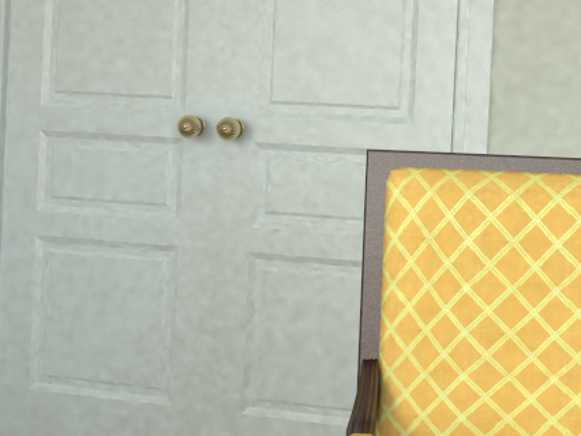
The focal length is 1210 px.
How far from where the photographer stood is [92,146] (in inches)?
148

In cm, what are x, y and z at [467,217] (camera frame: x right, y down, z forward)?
(27, 0, 185)

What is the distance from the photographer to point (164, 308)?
3.72 meters

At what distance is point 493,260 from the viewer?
6.05ft

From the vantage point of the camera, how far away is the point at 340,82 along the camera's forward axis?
348cm

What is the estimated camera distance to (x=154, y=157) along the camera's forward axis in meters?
3.69

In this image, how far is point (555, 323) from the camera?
6.04 ft

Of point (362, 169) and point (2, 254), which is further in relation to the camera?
point (2, 254)

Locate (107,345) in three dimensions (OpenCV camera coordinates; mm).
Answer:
(-555, 385, 3788)

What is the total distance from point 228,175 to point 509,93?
0.87 m

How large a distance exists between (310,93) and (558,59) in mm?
727

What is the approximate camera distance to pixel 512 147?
332cm

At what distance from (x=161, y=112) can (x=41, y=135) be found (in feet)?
1.34

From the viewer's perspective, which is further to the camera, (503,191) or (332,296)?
(332,296)

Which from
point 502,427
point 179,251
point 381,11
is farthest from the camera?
point 179,251

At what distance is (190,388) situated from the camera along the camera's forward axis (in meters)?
3.70

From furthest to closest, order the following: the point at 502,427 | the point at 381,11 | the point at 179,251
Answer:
the point at 179,251, the point at 381,11, the point at 502,427

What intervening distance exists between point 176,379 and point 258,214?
0.56 m

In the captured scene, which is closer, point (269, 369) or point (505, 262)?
point (505, 262)

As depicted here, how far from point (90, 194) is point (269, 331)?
700 mm

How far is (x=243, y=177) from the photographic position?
3595 millimetres

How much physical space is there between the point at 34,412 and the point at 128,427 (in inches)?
12.6

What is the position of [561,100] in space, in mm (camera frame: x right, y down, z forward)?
(743, -322, 3262)
